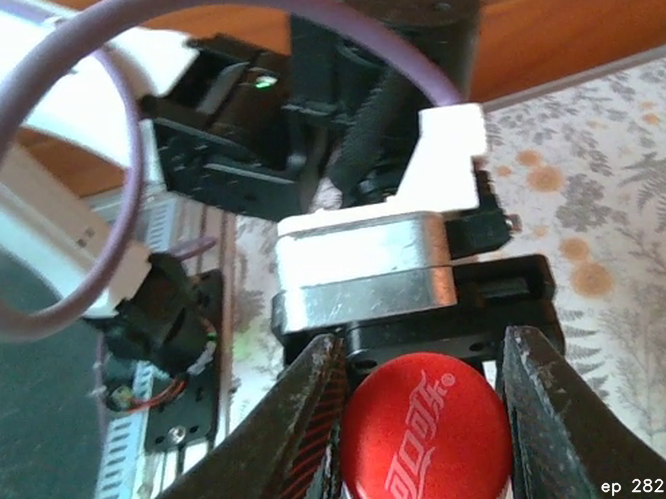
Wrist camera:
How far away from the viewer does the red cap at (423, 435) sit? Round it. 3 in
